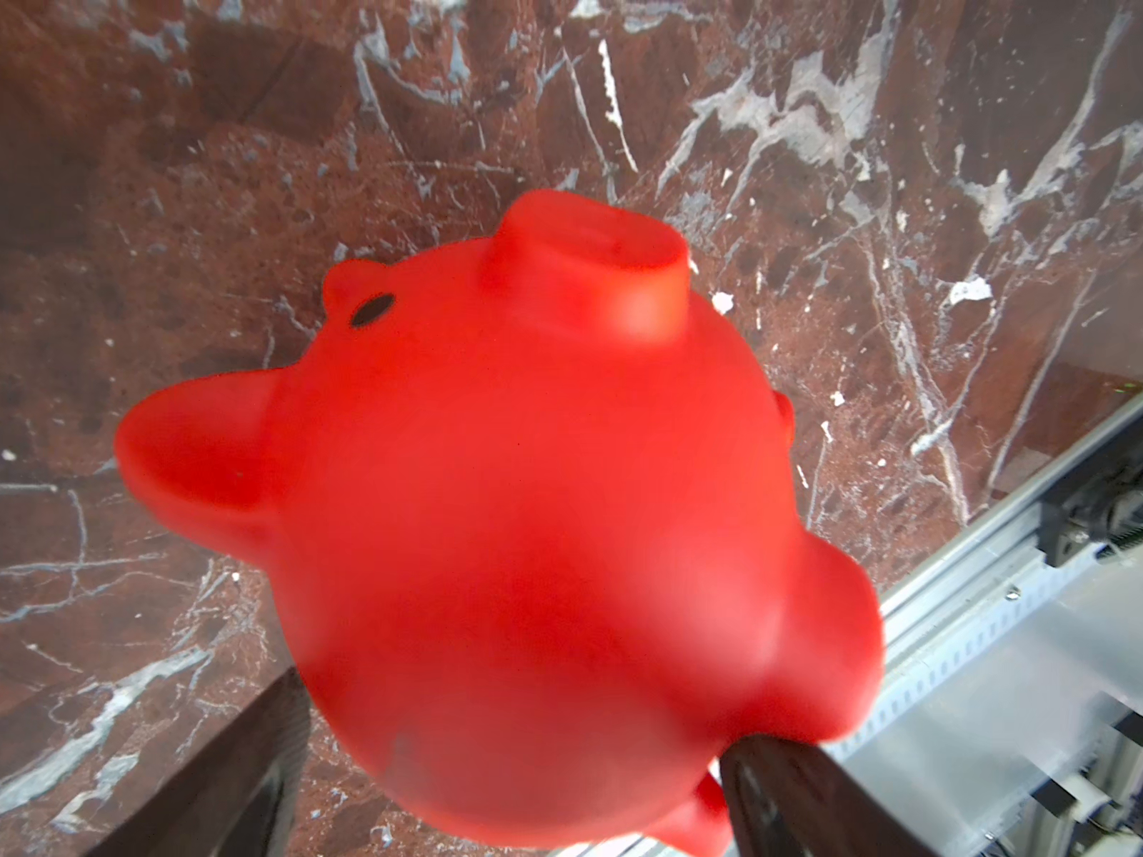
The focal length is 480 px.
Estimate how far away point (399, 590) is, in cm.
6.4
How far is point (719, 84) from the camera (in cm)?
14.2
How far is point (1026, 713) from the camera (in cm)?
43.6
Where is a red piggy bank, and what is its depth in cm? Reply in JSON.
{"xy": [499, 489], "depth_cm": 6.2}
